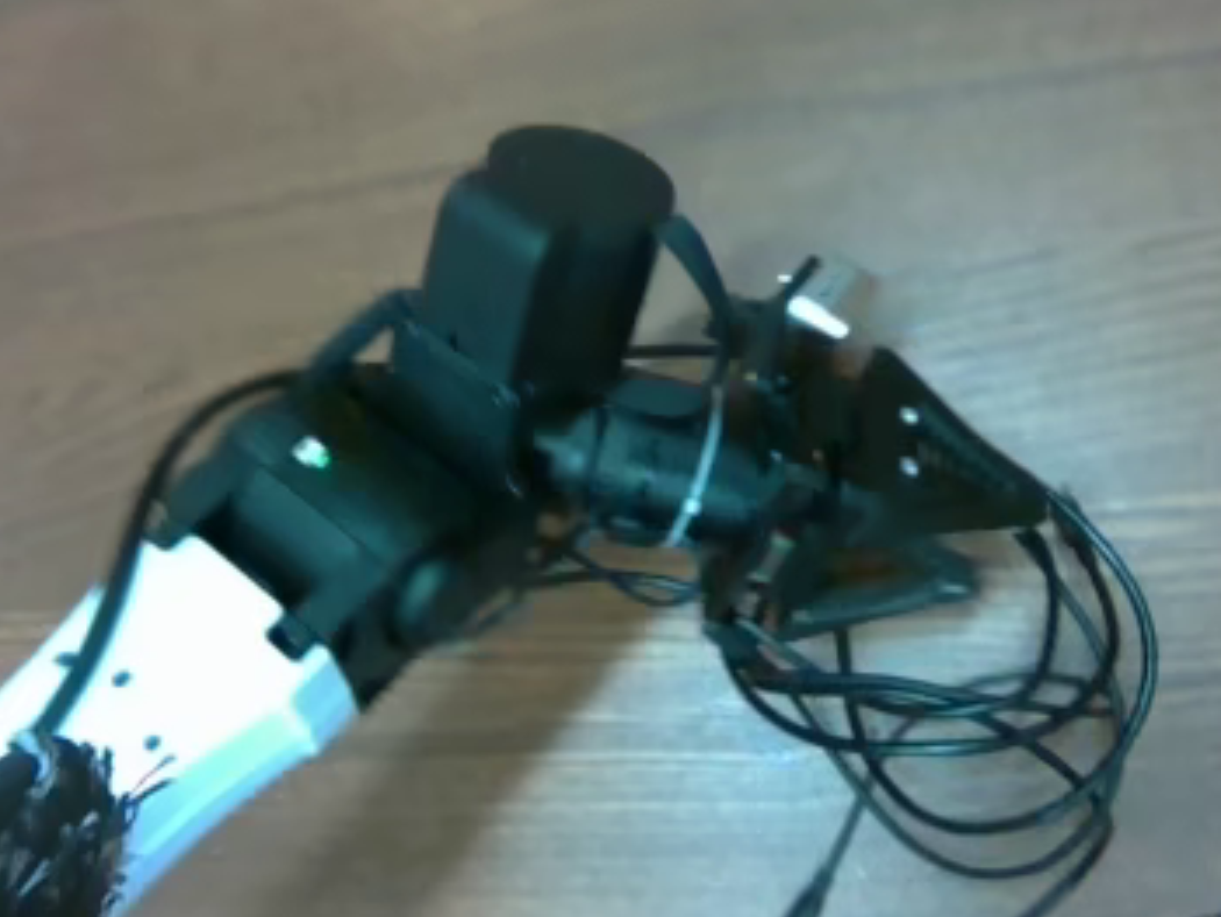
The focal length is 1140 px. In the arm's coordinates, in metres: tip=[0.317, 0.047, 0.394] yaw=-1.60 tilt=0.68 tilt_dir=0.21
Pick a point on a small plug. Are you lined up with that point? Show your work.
Small plug: at (807, 911)
Going straight down, the gripper lands at: (874, 683)
Offset right in the picture ≈ -0.029 m
Offset up in the picture ≈ -0.092 m
Picture right, in the arm's axes = (cos(yaw), sin(yaw)) = (cos(-1.60), sin(-1.60)) = (-0.029, -1.000)
Picture up, in the arm's axes = (-sin(yaw), cos(yaw)) = (1.000, -0.029)
Move = offset right * picture right + offset up * picture up = -0.029 * (-0.029, -1.000) + (-0.092) * (1.000, -0.029) = (-0.091, 0.032) m
Goal = tip + move = (0.317, 0.047) + (-0.091, 0.032) = (0.226, 0.079) m
Distance to move = sqrt((-0.091)^2 + 0.032^2) = 0.096 m
Lined up (within 0.02 m)? 0.096 >= 0.02, so no
